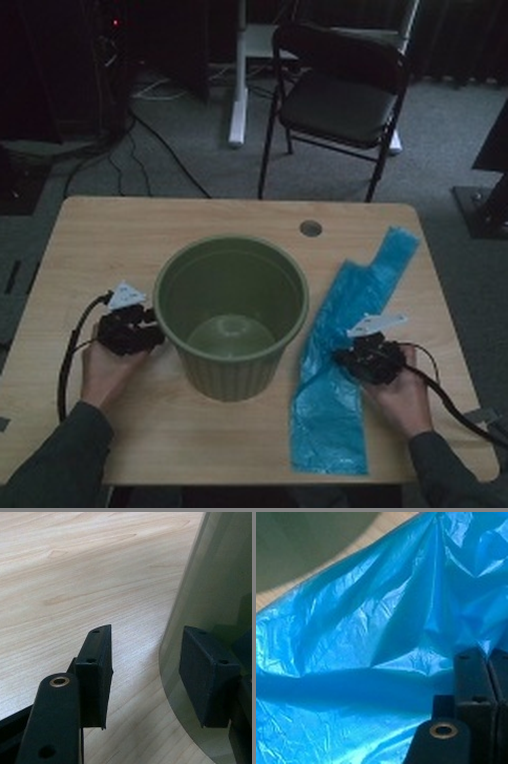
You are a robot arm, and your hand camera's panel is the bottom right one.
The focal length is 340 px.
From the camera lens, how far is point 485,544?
0.132 m

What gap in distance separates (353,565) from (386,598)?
2.1 cm

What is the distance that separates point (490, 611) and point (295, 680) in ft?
0.243

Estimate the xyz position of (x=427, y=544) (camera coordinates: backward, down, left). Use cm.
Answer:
(-13.7, -3.7, -1.8)

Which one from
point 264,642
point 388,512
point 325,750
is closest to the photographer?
point 325,750

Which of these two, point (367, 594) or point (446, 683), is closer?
point (446, 683)

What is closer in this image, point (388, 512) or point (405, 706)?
point (405, 706)

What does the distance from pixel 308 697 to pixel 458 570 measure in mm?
73

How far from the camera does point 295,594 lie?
0.143 m

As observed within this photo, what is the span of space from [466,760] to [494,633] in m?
0.066

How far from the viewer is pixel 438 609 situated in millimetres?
127

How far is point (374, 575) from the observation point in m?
0.141

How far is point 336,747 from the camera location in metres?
0.114

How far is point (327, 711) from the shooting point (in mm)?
123

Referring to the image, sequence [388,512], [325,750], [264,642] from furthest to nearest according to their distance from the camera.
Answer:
[388,512]
[264,642]
[325,750]

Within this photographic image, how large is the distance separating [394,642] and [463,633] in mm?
26

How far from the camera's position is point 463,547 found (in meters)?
0.133

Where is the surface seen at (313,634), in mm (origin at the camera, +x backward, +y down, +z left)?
(-135, -1, 25)

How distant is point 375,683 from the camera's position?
122 millimetres

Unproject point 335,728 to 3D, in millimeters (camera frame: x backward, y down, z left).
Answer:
(-118, 31, 15)

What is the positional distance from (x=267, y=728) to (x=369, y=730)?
3.5 centimetres

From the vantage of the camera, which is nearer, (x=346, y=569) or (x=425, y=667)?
(x=425, y=667)

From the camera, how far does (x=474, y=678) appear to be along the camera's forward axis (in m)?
0.088
